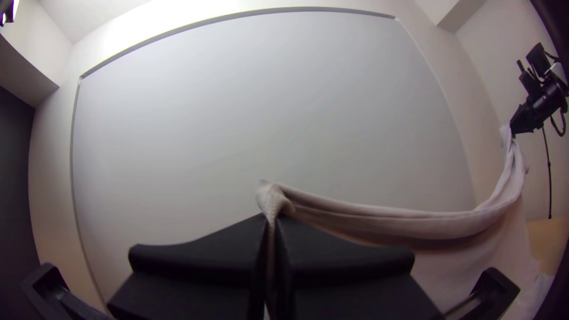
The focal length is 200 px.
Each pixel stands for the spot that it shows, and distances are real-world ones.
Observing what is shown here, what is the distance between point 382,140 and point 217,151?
586mm

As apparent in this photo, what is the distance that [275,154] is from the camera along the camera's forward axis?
25.08 inches

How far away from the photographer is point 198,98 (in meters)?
0.655

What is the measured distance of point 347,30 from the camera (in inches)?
30.59

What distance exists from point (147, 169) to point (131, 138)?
0.144m

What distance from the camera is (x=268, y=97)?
0.673 metres

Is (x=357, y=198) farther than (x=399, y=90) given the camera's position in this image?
No

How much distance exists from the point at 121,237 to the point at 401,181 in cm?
104.0

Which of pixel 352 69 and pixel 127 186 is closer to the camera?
pixel 127 186

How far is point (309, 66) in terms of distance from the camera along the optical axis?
2.336ft

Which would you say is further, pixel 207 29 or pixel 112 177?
pixel 207 29

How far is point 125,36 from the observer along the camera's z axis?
2.292ft

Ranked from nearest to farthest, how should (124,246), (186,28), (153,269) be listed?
(153,269) < (124,246) < (186,28)

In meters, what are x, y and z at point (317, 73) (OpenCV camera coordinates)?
(0.179, -0.345, 0.709)

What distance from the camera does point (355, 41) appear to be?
766 mm

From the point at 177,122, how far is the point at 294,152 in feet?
1.322

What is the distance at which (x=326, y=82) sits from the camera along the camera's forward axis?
704 millimetres

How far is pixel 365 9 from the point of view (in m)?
0.826

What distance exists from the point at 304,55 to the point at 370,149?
44.2 cm

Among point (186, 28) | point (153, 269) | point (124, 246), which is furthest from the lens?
point (186, 28)

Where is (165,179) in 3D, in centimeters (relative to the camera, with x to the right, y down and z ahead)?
(-33.5, 5.1, 59.4)

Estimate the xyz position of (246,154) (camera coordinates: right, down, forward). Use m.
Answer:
(-0.074, -0.030, 0.630)

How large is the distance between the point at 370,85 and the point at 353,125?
0.223m
